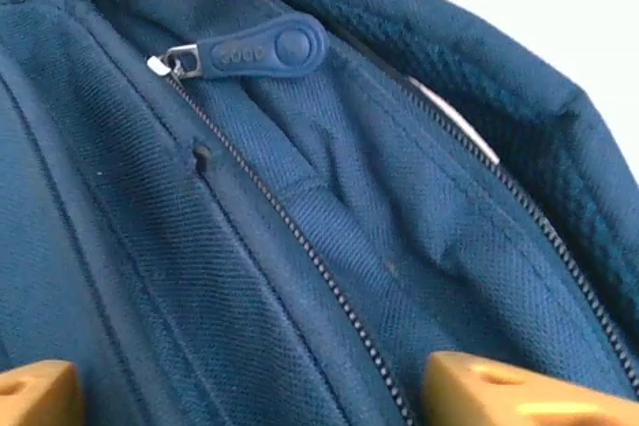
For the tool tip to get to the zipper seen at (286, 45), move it 0.6 cm to the right, 4.9 cm up and 4.6 cm forward.
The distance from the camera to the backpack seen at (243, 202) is 9.9 cm.
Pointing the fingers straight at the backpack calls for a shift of 0.2 cm to the left and 2.6 cm up.
